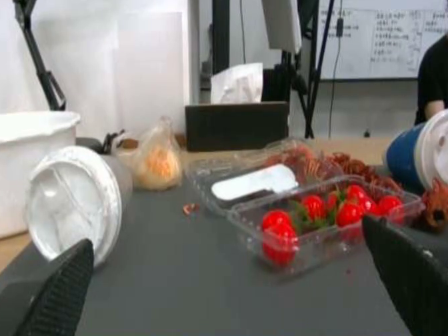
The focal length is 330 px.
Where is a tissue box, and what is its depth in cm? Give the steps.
Location: (235, 125)
Opposite edges: (186, 128), (287, 124)
Size in the image = sqrt((287 - 186)**2 + (128 - 124)**2) = 101 px
Physical size ~ 22.8 cm
Depth = focal length * physical size / size in the image = 330 * 22.8 / 101 = 74.5 cm
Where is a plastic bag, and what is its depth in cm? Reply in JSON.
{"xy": [155, 165], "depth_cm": 50.0}
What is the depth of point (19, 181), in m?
0.377
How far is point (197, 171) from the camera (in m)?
0.431
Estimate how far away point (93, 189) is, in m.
0.292
